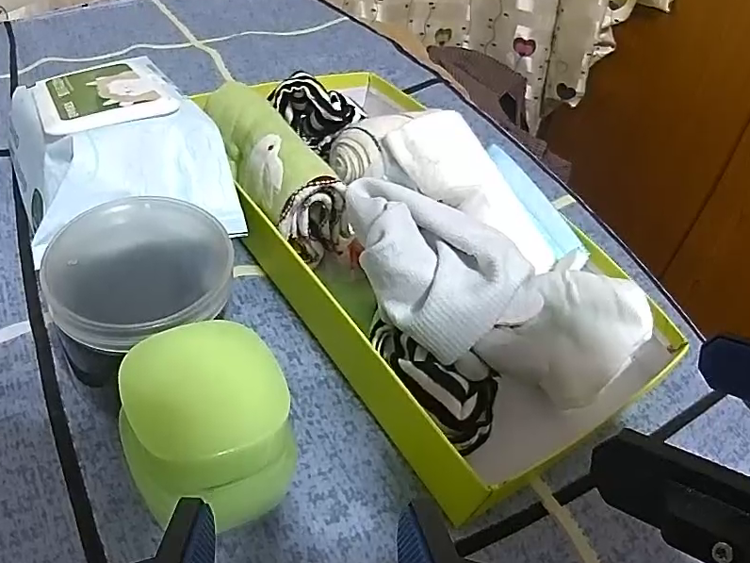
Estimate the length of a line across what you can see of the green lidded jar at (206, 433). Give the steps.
Actual size: about 6.2 cm
Edge pixels: (193, 324), (218, 523)
Size in the image = sqrt((218 - 193)^2 + (523 - 324)^2) = 201 px
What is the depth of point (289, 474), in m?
0.187
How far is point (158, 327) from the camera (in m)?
0.178
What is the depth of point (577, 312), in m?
0.224
